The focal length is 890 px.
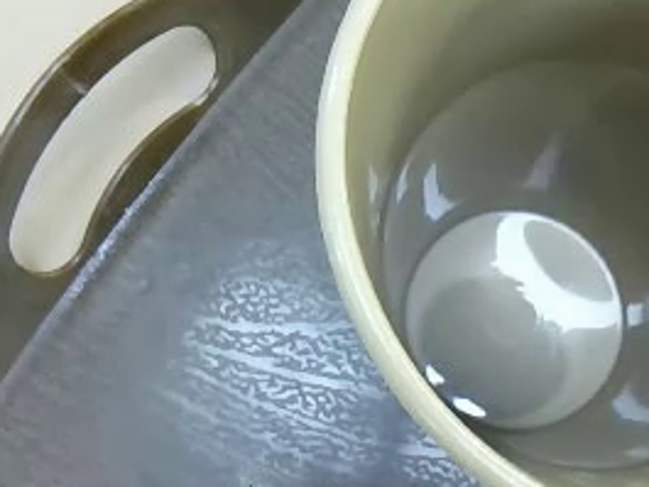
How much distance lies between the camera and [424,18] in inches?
4.57

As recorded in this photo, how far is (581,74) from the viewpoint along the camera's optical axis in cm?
15.9

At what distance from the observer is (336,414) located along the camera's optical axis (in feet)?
0.80

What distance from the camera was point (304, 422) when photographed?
0.802 ft

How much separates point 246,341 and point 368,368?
0.04m

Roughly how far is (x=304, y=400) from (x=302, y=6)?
0.388 feet

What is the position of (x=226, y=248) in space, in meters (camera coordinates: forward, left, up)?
(0.255, 0.028, -0.001)

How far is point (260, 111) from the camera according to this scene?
261 mm

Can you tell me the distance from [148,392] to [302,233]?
0.208 feet

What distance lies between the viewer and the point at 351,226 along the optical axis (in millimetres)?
91

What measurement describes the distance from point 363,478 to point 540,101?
4.84 inches

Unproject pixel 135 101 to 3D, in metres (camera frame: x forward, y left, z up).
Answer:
(0.269, 0.059, 0.043)

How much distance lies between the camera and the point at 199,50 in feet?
0.89

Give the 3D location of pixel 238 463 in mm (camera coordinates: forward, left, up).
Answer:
(243, 25, -61)

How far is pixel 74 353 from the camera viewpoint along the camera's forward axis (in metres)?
0.25

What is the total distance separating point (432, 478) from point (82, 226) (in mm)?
126

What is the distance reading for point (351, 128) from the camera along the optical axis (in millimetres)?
97

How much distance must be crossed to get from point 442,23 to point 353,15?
0.102ft
